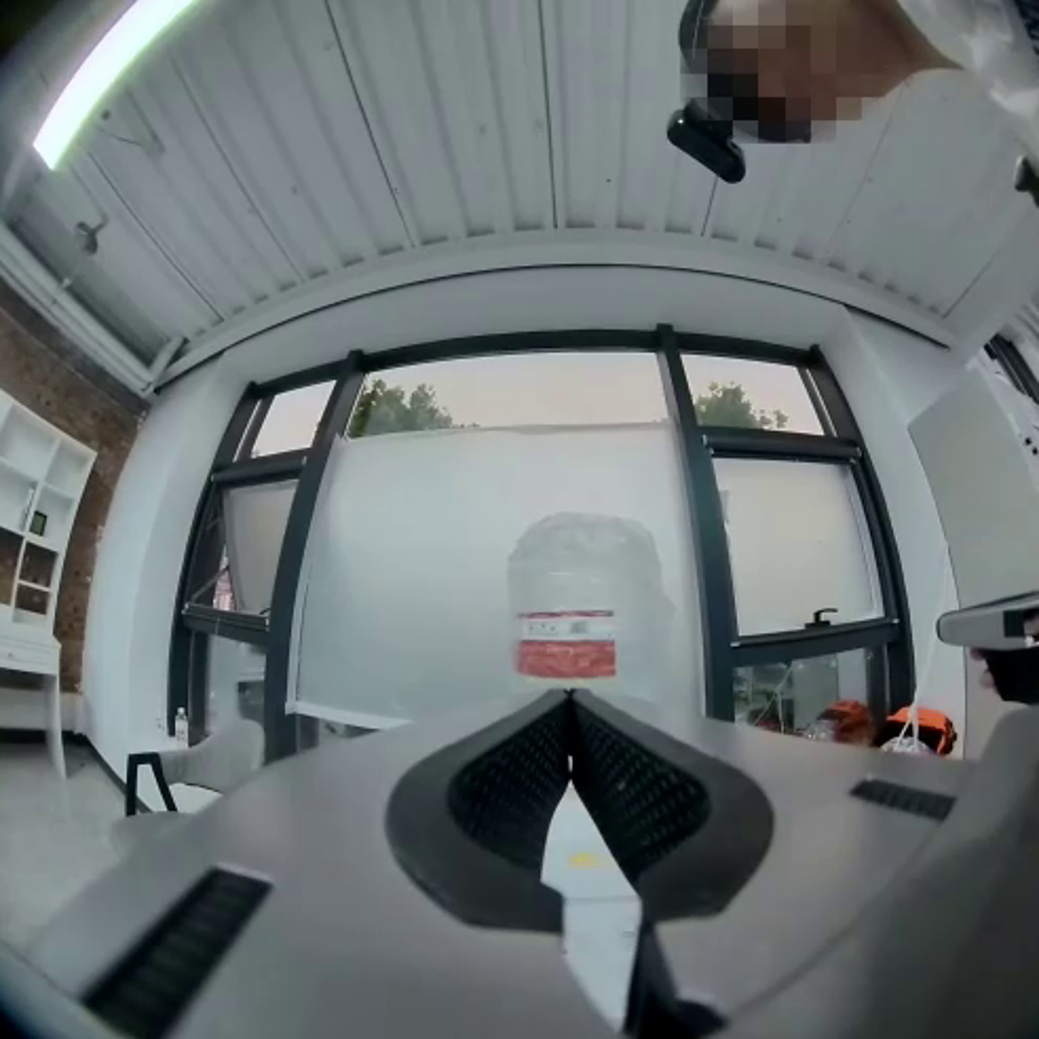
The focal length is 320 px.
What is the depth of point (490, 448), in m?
1.294
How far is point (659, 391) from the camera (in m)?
1.381
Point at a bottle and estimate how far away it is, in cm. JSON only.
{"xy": [571, 600], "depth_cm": 46.8}
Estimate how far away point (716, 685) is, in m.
0.916
